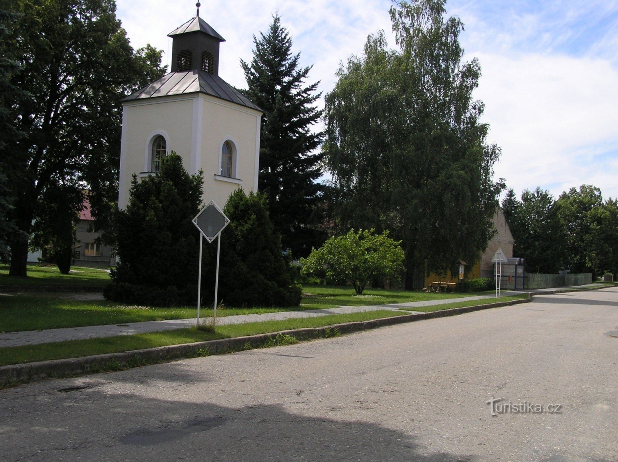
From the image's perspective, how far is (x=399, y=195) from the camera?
112 feet

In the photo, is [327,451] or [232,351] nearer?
[327,451]

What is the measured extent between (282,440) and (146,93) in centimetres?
2077

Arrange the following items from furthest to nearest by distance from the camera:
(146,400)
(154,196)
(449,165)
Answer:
(449,165)
(154,196)
(146,400)

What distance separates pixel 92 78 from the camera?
27.8 metres

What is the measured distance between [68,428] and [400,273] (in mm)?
33722

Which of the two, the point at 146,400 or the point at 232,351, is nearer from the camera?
the point at 146,400

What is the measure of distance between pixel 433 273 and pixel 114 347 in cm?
3019

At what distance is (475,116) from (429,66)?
441 cm

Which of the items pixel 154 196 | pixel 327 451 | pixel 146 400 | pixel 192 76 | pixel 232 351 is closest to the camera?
pixel 327 451

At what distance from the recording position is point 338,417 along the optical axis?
582 centimetres

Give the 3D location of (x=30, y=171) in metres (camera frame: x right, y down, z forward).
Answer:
(-11.77, -2.53, 24.39)

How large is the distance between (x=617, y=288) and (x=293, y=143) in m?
41.7

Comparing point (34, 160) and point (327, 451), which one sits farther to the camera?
point (34, 160)

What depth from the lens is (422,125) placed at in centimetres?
3544

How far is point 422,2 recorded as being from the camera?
38031 mm

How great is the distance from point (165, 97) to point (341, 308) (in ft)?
36.3

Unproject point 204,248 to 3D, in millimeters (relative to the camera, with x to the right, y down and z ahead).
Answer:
(-3205, 523, 17641)

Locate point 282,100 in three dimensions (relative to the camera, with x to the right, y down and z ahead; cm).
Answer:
(-168, -845, 3731)

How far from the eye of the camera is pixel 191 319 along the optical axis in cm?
1352

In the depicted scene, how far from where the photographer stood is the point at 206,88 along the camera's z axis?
22328mm

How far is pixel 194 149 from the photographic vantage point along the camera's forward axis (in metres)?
21.8

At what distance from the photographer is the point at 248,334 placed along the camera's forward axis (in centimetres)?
1128
